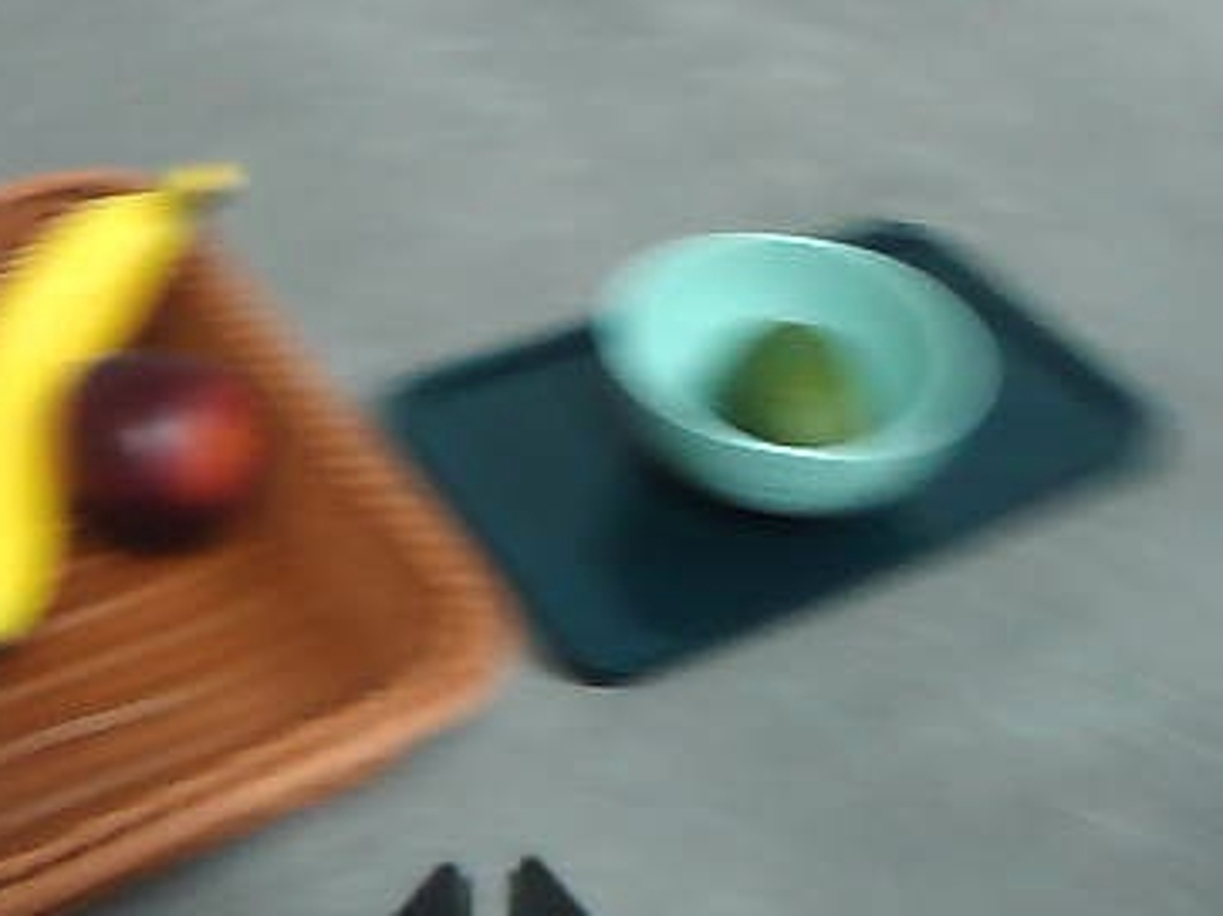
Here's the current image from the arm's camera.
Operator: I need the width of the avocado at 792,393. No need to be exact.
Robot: Around 45mm, I'd say.
